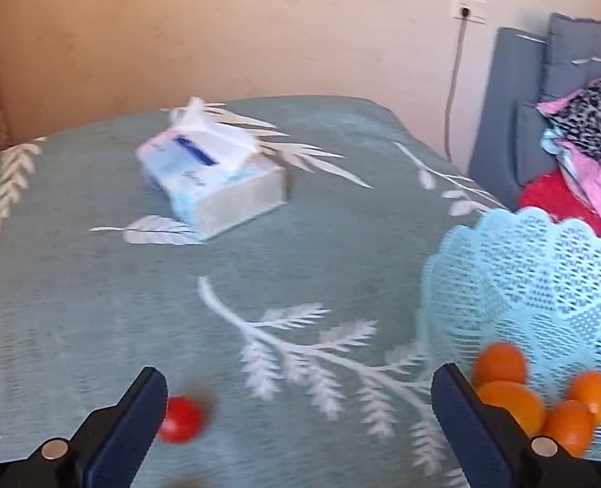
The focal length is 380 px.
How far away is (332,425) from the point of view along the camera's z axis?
201 mm

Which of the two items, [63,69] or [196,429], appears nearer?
[196,429]

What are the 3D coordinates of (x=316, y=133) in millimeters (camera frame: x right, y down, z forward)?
(20, -139, 464)

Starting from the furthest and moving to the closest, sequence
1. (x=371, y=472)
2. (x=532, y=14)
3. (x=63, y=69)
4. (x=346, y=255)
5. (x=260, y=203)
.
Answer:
(x=532, y=14) → (x=63, y=69) → (x=260, y=203) → (x=346, y=255) → (x=371, y=472)

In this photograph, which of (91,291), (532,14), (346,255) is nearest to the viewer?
(91,291)

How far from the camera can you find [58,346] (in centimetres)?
22.3

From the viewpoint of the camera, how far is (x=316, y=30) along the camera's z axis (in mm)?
1017

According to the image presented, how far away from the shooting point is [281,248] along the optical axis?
0.309m

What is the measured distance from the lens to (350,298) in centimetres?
27.5

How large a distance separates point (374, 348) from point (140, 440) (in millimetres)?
187

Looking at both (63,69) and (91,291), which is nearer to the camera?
(91,291)

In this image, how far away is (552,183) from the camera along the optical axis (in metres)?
1.197

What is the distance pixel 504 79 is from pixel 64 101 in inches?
60.18

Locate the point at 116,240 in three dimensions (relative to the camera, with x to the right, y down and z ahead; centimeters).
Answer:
(-16.0, -0.5, 30.5)

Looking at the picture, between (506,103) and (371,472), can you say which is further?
(506,103)

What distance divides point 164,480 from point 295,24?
3.702ft

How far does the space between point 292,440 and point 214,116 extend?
396 millimetres

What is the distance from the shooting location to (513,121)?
50.29 inches

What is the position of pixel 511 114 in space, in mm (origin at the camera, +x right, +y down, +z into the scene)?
(828, -522, 1272)

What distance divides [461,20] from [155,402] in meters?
1.486

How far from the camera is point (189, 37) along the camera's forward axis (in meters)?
0.906

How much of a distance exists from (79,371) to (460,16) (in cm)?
147.6

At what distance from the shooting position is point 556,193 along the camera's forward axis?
1174 mm
